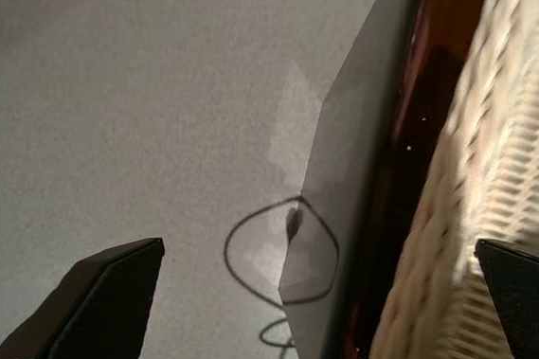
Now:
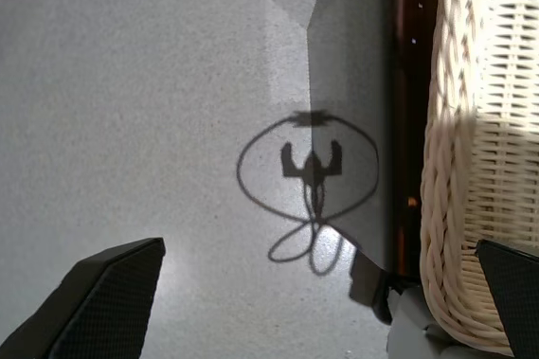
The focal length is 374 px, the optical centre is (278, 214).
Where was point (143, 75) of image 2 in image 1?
[150, 97]
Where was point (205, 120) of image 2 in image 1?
[195, 159]
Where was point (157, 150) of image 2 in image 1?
[137, 173]
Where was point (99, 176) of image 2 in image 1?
[69, 181]
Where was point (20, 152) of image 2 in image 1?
[0, 133]
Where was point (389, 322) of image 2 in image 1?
out of view
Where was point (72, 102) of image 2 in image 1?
[71, 102]
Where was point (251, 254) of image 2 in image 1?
[197, 311]
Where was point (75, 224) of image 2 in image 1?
[25, 223]
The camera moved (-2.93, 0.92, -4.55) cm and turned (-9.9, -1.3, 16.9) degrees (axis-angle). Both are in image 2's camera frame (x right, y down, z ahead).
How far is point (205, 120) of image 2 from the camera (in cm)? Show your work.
In image 1: (195, 159)
Lens distortion: small
Corrected for the turn = (195, 159) rotated by (9.9, 1.3, -16.9) degrees = (179, 119)
Parallax in x = 179 − 205 = -26 px
Pixels from centre = 179 − 278 = -99 px
Depth = (focal length × move right − pixels from centre × move ahead) / parallax = (374 × (-2.93) − (-99) × (-4.55)) / (-26) = (-1095.82 − 450.45) / (-26) = -1546.27 / (-26) = 59.5 cm
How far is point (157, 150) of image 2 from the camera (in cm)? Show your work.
In image 1: (137, 173)
Lens distortion: small
Corrected for the turn = (137, 173) rotated by (9.9, 1.3, -16.9) degrees = (128, 150)
Parallax in x = 128 − 157 = -29 px
Pixels from centre = 128 − 278 = -150 px
Depth = (focal length × move right − pixels from centre × move ahead) / parallax = (374 × (-2.93) − (-150) × (-4.55)) / (-29) = (-1095.82 − 682.5) / (-29) = -1778.32 / (-29) = 61.3 cm
